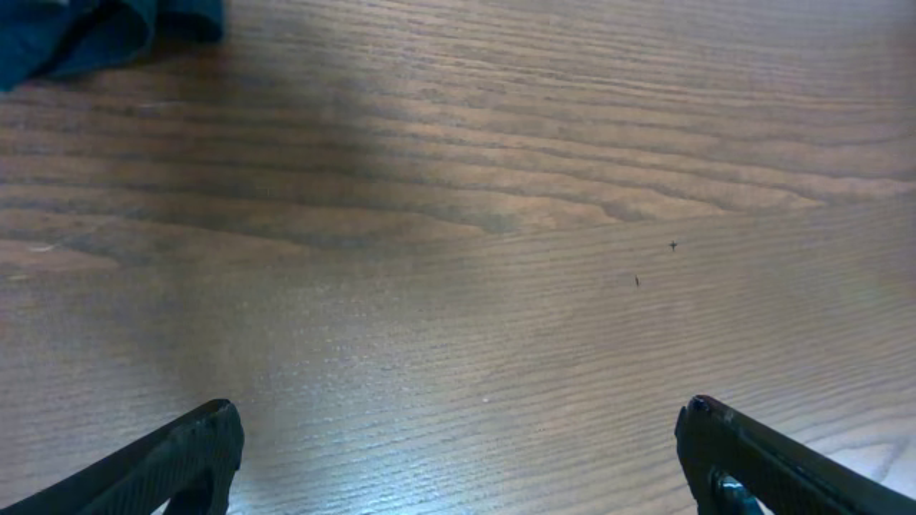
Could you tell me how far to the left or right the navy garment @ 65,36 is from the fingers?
That's 0.129 meters to the left.
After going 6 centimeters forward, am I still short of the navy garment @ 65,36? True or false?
True
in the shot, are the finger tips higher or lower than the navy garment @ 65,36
In the shot, the finger tips appear lower than the navy garment @ 65,36.
